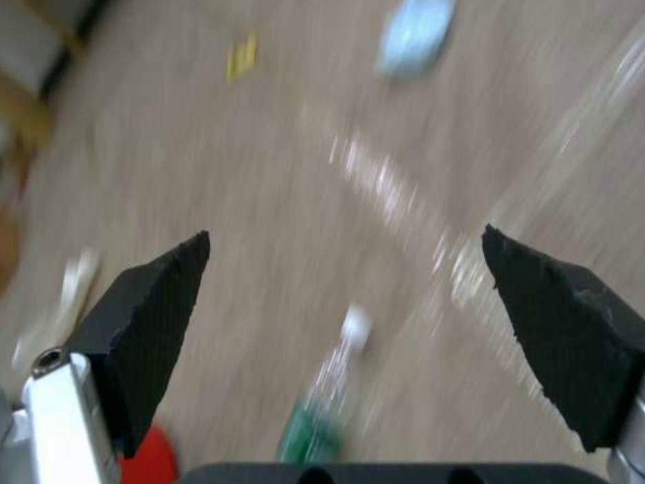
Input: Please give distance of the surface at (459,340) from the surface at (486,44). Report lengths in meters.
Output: 0.307
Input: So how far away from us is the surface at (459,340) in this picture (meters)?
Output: 0.363
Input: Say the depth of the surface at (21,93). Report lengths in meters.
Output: 1.556
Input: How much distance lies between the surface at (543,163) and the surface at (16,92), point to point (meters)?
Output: 2.044
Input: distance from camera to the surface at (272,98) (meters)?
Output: 0.684
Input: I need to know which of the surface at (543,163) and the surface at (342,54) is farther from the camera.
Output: surface at (342,54)
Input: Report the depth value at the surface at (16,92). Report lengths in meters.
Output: 1.526
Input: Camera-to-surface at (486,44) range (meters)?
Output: 0.459
